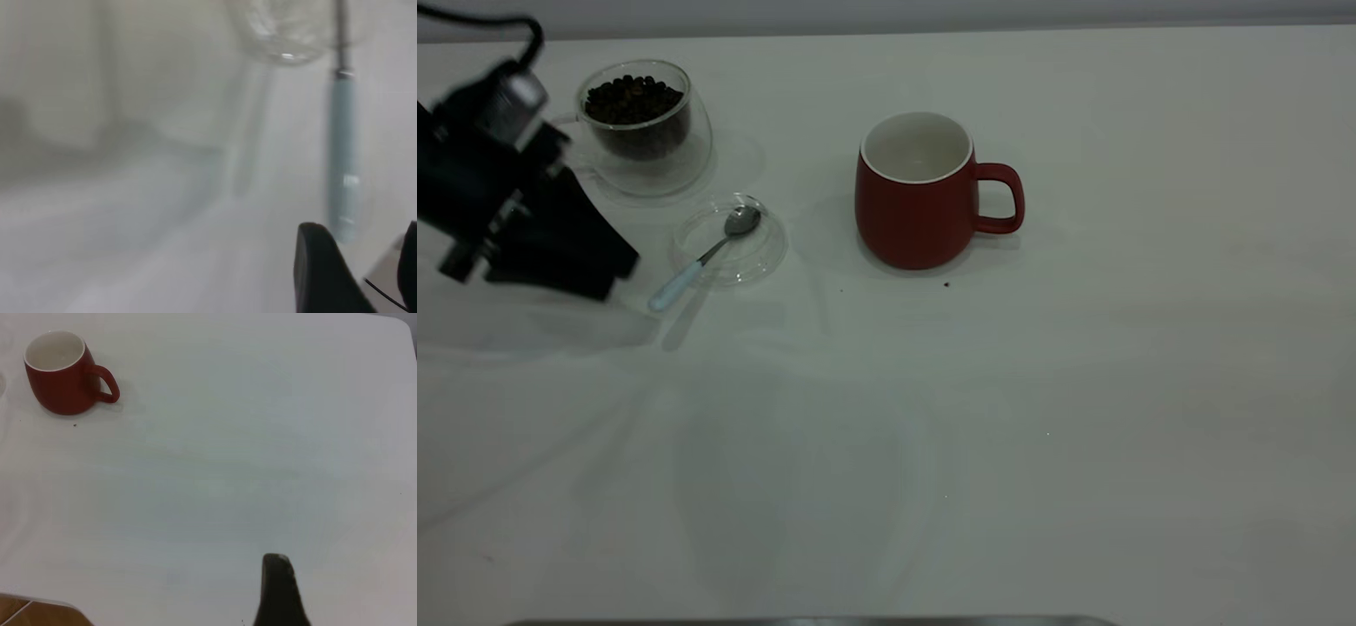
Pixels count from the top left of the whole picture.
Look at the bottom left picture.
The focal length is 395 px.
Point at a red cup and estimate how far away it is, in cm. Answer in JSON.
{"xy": [62, 385], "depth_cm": 52.6}
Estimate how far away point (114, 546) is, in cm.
48.5
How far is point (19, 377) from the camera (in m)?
0.624
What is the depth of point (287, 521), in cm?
50.5
